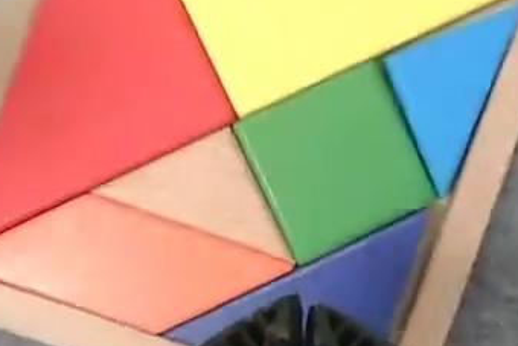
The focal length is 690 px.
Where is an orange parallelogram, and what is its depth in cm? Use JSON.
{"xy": [115, 264], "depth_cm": 16.4}
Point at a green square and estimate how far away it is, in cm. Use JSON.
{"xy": [329, 156], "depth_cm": 16.4}
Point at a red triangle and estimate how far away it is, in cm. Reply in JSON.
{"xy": [86, 72], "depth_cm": 16.3}
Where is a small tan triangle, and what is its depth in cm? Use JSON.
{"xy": [200, 195], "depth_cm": 16.6}
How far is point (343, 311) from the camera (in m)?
0.166
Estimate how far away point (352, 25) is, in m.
0.163
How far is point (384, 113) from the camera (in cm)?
16.5
